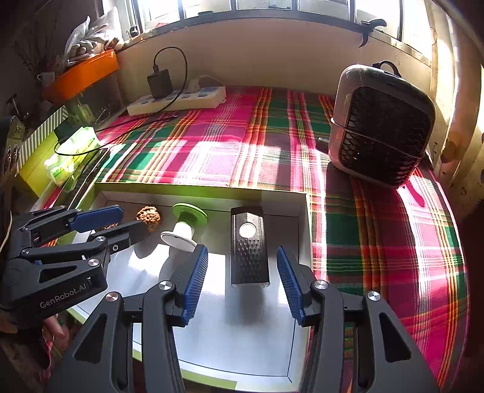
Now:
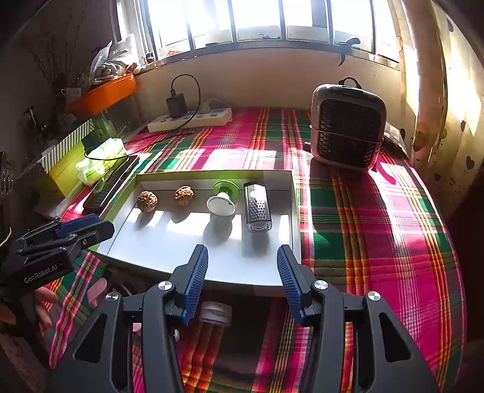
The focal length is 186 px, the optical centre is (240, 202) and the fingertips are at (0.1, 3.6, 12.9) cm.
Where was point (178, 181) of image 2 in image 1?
[143, 194]
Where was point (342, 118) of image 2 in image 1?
[378, 117]
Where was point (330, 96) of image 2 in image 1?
[367, 83]
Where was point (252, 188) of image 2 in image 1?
[244, 219]
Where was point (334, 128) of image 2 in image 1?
[366, 128]
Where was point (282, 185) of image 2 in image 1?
[288, 210]
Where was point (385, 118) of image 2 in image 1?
[432, 126]
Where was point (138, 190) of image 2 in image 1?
[100, 201]
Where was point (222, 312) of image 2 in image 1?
out of view
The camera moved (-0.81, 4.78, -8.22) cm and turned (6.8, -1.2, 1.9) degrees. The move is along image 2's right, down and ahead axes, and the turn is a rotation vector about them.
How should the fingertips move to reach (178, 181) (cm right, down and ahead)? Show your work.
In image 1: (143, 194)
Lens distortion: large, but it has little effect on this depth
Corrected for the turn = (143, 194) rotated by (-6.8, 1.2, -1.9) degrees = (148, 219)
Shift in y = 219 - 181 = 38 px
Pixels from centre = 219 - 202 = 17 px
Depth = (focal length * move down - pixels from centre * move ahead) / shift = (186 * 4.78 - 17 * (-8.22)) / 38 = (889.08 - (-139.74)) / 38 = 1028.82 / 38 = 27.1 cm
Right of the camera: about -9.4 cm
Down from the camera: about -3.3 cm
From the fingertips = (right, down, depth) - fingertips = (-9.4, -3.3, 27.1) - (0.1, 3.6, 12.9) = (-9.5, -6.9, 14.2) cm
Between the fingers? no
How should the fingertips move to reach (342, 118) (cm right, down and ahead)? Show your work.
In image 1: (378, 117)
Lens distortion: too large to triangulate
Depth: about 21.5 cm
Right of the camera: about 14.4 cm
Down from the camera: about -11.8 cm
From the fingertips = (right, down, depth) - fingertips = (14.4, -11.8, 21.5) - (0.1, 3.6, 12.9) = (14.3, -15.4, 8.6) cm
Between the fingers? no
